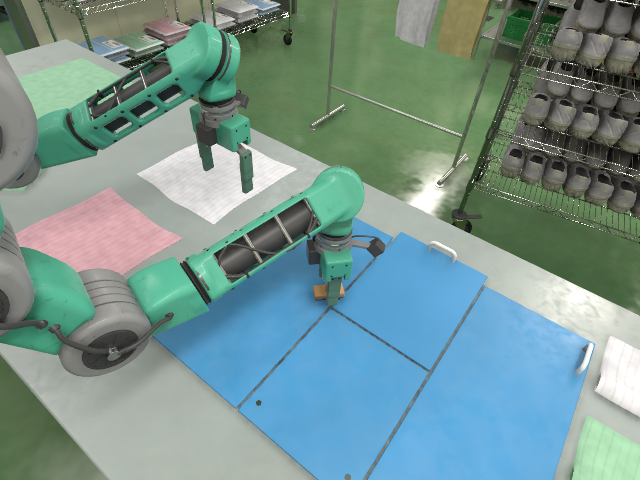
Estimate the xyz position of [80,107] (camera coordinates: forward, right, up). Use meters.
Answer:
(0.682, -0.396, 0.219)

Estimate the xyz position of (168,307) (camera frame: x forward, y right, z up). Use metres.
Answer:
(0.519, -0.191, -0.085)

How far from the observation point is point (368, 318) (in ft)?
2.676

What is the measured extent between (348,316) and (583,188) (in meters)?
1.569

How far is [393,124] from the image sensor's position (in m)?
3.040

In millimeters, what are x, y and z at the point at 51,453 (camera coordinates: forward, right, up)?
(1391, -905, -720)

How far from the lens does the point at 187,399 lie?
27.18 inches

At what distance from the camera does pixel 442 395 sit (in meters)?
0.712

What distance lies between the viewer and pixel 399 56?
12.945ft

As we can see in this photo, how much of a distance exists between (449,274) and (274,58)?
3415mm

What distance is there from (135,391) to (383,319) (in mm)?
463

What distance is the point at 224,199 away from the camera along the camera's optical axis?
1.053 meters

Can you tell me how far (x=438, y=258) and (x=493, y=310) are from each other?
16.3 centimetres

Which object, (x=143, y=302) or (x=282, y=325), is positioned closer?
(x=143, y=302)

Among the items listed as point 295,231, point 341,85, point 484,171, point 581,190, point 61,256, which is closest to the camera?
point 295,231

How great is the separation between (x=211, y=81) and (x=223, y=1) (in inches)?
135.76

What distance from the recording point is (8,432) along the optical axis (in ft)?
4.692

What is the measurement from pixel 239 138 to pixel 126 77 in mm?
203

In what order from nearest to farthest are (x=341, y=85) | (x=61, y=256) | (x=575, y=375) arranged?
(x=575, y=375), (x=61, y=256), (x=341, y=85)

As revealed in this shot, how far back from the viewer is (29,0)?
266.6 cm

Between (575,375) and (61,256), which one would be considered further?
(61,256)

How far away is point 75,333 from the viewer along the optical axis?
1.462ft

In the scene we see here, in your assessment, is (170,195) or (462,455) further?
(170,195)
